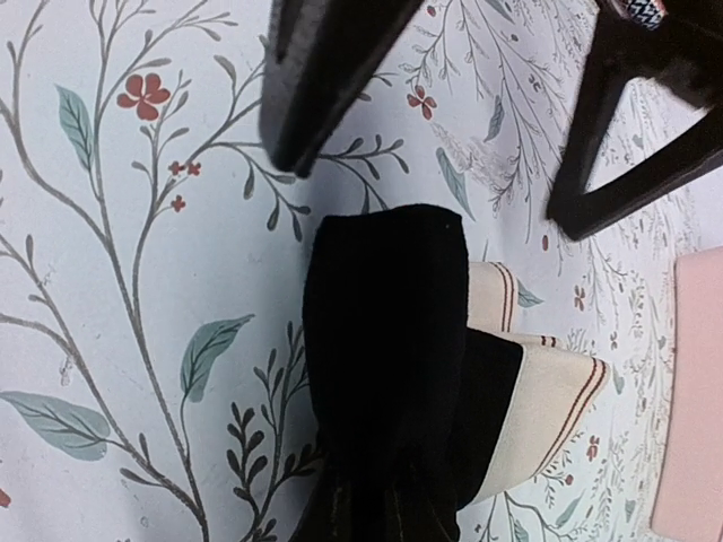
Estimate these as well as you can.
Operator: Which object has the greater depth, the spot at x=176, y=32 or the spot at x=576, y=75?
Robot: The spot at x=576, y=75
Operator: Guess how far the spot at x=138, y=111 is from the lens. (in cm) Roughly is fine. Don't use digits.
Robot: Nine centimetres
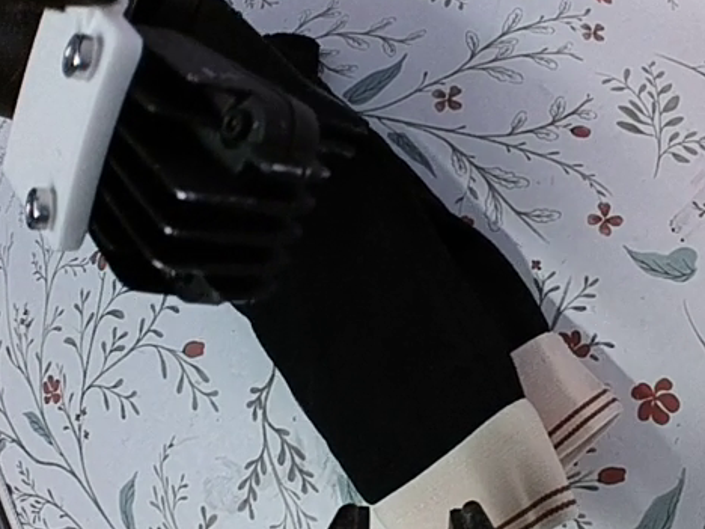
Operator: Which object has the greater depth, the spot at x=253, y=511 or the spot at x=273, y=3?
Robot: The spot at x=273, y=3
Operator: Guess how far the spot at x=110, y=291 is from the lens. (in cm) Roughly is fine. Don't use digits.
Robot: Twenty-four centimetres
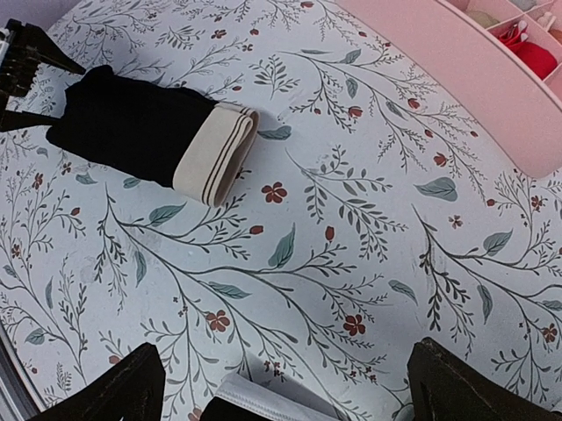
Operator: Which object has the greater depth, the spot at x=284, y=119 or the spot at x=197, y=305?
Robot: The spot at x=284, y=119
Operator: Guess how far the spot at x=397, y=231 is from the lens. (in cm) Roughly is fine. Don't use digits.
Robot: Nineteen centimetres
